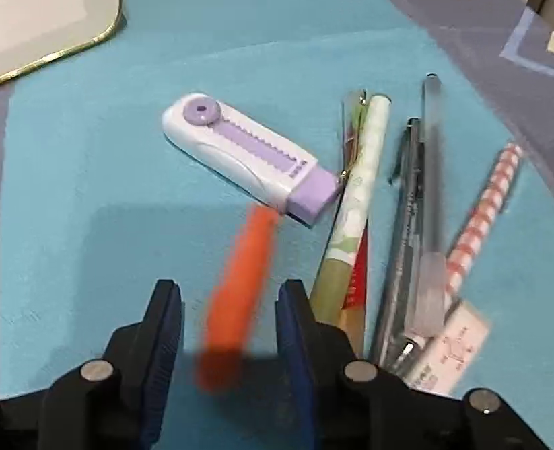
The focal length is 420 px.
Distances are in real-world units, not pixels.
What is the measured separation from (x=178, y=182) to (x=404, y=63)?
143 mm

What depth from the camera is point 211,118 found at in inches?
6.19

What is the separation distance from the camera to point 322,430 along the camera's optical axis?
0.069m

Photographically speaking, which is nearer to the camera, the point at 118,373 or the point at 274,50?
the point at 118,373

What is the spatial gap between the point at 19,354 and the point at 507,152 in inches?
8.71

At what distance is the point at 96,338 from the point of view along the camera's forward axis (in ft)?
0.407

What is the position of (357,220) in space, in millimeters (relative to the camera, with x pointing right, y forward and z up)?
(29, 147, 1)

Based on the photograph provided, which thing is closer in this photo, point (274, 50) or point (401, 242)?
point (401, 242)

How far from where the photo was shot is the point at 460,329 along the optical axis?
12.5 cm

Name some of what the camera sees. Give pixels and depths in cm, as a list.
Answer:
- pink checked pen (485, 215): 15.4 cm
- green-patterned pen (360, 188): 15.4 cm
- eraser (454, 350): 12.1 cm
- purple-and-white cutter (249, 155): 15.1 cm
- orange pen (246, 262): 13.8 cm
- dark pen (407, 235): 15.2 cm

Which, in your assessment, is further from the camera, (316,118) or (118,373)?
(316,118)

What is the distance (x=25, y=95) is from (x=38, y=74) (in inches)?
0.69

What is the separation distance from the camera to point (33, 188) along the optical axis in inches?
6.00

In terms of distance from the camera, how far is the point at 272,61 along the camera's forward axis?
0.203 metres

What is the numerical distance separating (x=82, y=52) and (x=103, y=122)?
0.214 ft

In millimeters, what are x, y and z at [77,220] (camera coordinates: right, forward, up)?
(-77, 147, 1)

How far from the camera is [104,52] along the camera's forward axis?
0.201m

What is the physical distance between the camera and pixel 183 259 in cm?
14.2
